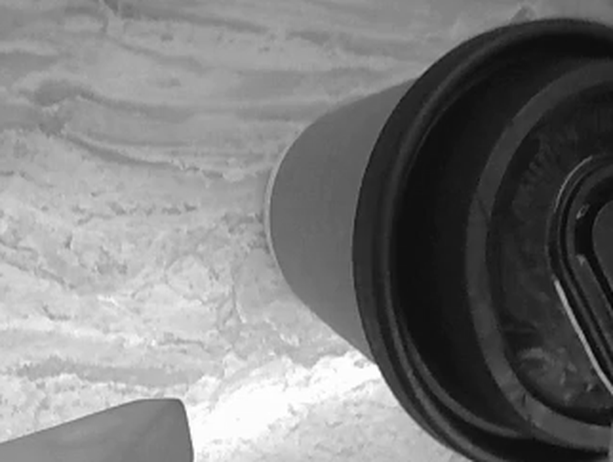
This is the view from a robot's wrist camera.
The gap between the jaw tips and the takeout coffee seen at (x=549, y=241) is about 5.0 cm.
